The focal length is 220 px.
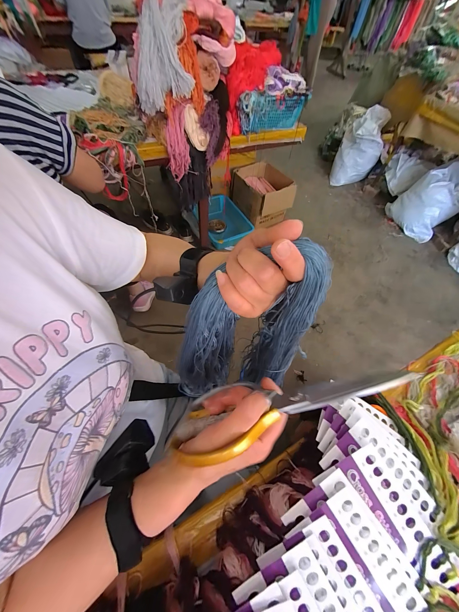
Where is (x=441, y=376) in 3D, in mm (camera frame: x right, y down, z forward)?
(404, 135, 410)

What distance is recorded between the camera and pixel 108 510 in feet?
0.65

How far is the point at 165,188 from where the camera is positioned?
1.86 m

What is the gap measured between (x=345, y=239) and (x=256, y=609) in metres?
1.84

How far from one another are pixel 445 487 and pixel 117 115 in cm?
129.8

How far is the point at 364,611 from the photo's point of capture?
20.4 cm

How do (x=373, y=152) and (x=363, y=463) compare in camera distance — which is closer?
(x=363, y=463)

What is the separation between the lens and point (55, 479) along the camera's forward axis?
0.17 m

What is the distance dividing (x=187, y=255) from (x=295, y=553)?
0.34m

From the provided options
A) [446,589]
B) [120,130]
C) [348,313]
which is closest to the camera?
[446,589]

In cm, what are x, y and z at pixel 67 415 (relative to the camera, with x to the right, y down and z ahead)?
(-13.8, 9.3, 18.3)

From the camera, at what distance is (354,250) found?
5.079 feet

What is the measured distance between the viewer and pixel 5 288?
151 mm

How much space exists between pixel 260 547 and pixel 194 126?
3.558ft

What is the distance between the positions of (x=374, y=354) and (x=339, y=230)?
1.00 metres

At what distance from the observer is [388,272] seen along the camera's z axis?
150.5cm

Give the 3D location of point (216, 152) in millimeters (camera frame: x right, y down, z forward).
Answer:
(-50, -603, 847)

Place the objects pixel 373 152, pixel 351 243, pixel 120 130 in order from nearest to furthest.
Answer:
pixel 120 130 < pixel 351 243 < pixel 373 152

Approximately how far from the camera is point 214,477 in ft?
0.62

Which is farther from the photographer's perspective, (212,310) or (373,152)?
(373,152)

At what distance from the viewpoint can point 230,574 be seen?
0.763 ft

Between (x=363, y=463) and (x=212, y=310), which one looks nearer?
(x=212, y=310)

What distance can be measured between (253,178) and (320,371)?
4.459 ft
